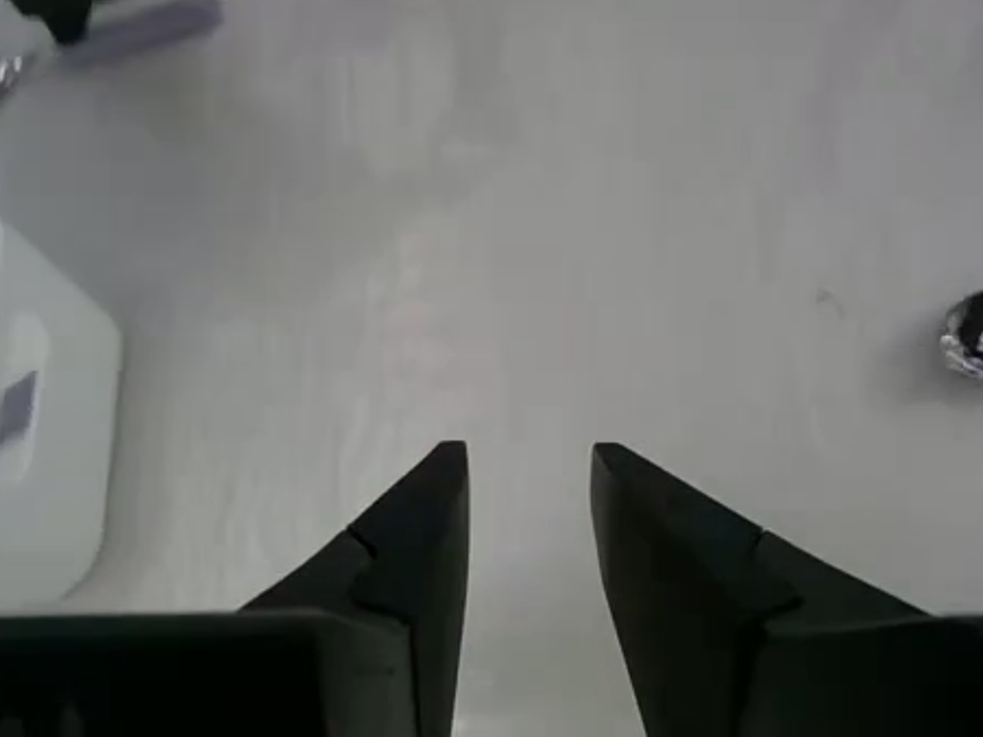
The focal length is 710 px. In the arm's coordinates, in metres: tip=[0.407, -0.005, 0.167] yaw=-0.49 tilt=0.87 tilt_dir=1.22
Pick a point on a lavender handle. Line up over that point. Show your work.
Lavender handle: at (184, 18)
Where the gripper would land: (570, 620)
Offset right in the picture ≈ -0.174 m
Offset up in the picture ≈ 0.288 m
Picture right, in the arm's axes = (cos(yaw), sin(yaw)) = (cos(-0.49), sin(-0.49)) = (0.882, -0.471)
Picture up, in the arm's axes = (-sin(yaw), cos(yaw)) = (0.471, 0.882)
Move = offset right · picture right + offset up · picture up = -0.174 · (0.882, -0.471) + 0.288 · (0.471, 0.882) = (-0.018, 0.336) m
Target = tip + move = (0.407, -0.005) + (-0.018, 0.336) = (0.389, 0.331) m
Distance to move = √((-0.018)² + 0.336²) = 0.336 m
Lined up before moving (within 0.02 m)? 0.336 ≥ 0.02, so no
